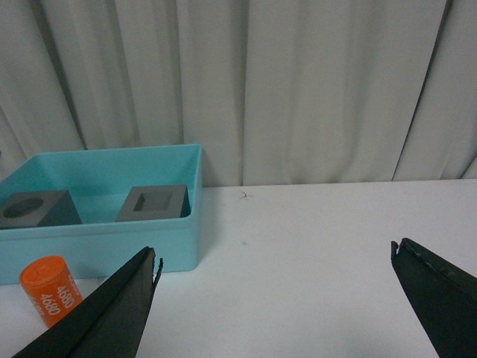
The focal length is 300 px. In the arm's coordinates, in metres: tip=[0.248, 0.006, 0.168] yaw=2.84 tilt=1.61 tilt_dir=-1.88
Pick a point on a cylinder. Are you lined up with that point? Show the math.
Cylinder: pixel (48, 289)
Going straight down, the gripper lands: below the image
Gap right in the image ~ -0.219 m
Gap up in the image ~ 0.150 m
Image right, in the arm's axes = (cos(yaw), sin(yaw)) = (cos(2.84), sin(2.84)) = (-0.955, 0.297)
Image up, in the arm's axes = (-sin(yaw), cos(yaw)) = (-0.297, -0.955)
Move = gap right * image right + gap up * image up = -0.219 * (-0.955, 0.297) + 0.150 * (-0.297, -0.955) = (0.165, -0.208) m
New position = tip + move = (0.248, 0.006) + (0.165, -0.208) = (0.413, -0.202) m
Length of the move = sqrt(0.165**2 + (-0.208)**2) = 0.265 m
Lined up (within 0.02 m)? 0.265 >= 0.02, so no
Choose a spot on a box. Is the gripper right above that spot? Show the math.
Box: pixel (105, 239)
Going straight down, the gripper lands: below the image
Gap right in the image ~ -0.185 m
Gap up in the image ~ 0.223 m
Image right, in the arm's axes = (cos(yaw), sin(yaw)) = (cos(2.84), sin(2.84)) = (-0.955, 0.297)
Image up, in the arm's axes = (-sin(yaw), cos(yaw)) = (-0.297, -0.955)
Move = gap right * image right + gap up * image up = -0.185 * (-0.955, 0.297) + 0.223 * (-0.297, -0.955) = (0.110, -0.268) m
New position = tip + move = (0.248, 0.006) + (0.110, -0.268) = (0.358, -0.262) m
Length of the move = sqrt(0.110**2 + (-0.268)**2) = 0.290 m
Lined up (within 0.02 m)? 0.290 >= 0.02, so no
